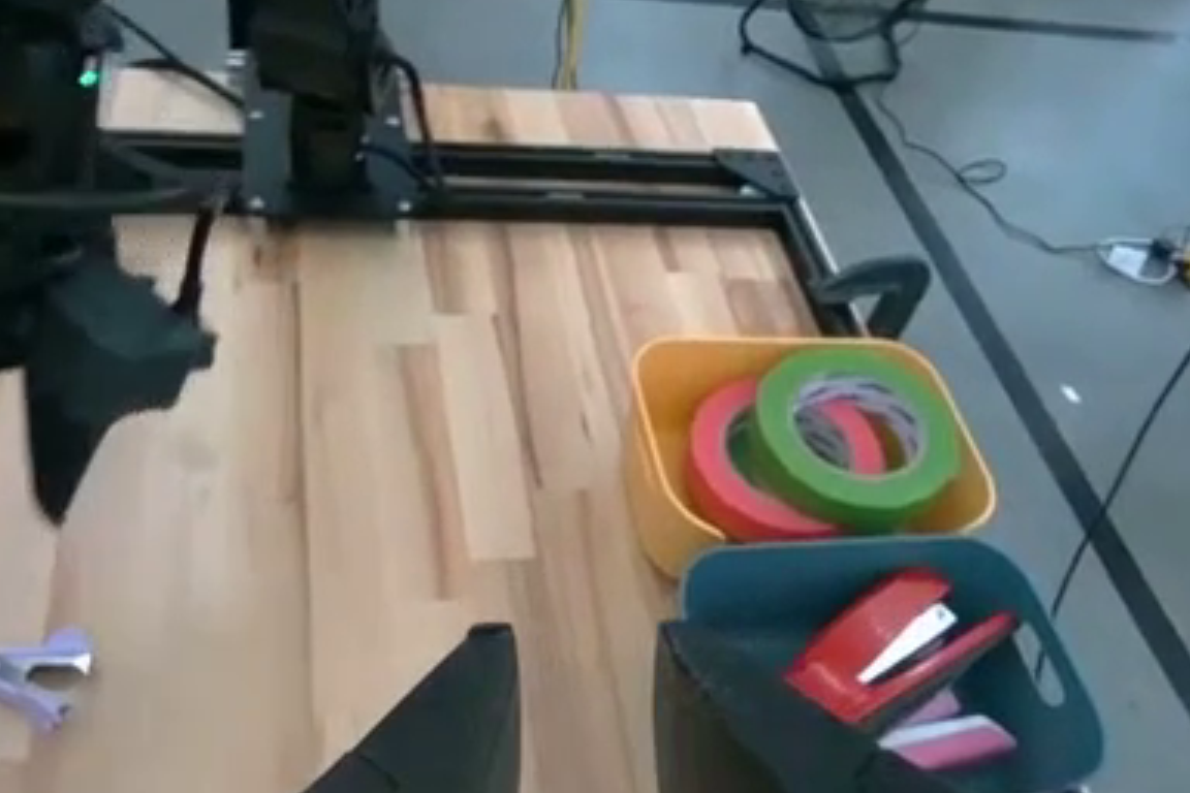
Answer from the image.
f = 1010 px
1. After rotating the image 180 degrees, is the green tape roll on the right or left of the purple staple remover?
Left.
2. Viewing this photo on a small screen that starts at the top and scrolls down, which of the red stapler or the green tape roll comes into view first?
The green tape roll.
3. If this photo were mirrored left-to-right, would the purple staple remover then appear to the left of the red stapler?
No.
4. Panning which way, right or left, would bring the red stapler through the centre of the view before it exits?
Right.
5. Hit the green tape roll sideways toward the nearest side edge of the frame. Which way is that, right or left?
Right.
